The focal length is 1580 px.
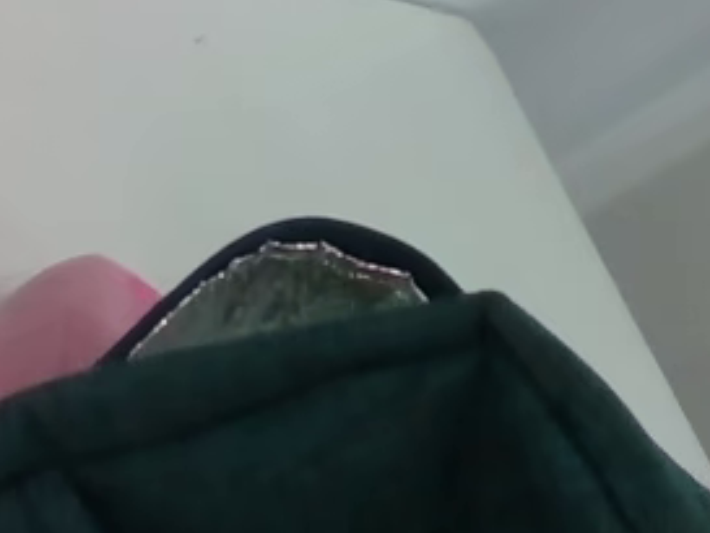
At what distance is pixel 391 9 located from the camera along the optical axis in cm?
81.1

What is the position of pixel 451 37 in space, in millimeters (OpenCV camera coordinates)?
(53, -125, 865)

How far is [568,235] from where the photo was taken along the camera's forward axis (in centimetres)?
88.5

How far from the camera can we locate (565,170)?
4.563ft

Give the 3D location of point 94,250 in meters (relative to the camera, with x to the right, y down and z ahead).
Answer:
(-0.083, -0.005, 0.508)

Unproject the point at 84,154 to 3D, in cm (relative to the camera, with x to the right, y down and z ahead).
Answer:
(-8.9, -3.7, 52.7)

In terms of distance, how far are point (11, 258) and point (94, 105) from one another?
93 mm

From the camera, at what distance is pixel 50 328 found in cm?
39.4

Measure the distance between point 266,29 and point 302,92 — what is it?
0.030 metres

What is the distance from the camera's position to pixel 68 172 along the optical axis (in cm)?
51.5

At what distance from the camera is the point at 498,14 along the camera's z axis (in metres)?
0.916

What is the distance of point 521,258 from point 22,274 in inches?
15.05

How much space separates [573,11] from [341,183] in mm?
349

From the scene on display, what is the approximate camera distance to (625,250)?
159.4 centimetres

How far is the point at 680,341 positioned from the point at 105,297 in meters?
1.255

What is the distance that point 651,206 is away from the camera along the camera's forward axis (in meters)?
1.579

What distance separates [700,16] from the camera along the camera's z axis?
1112mm
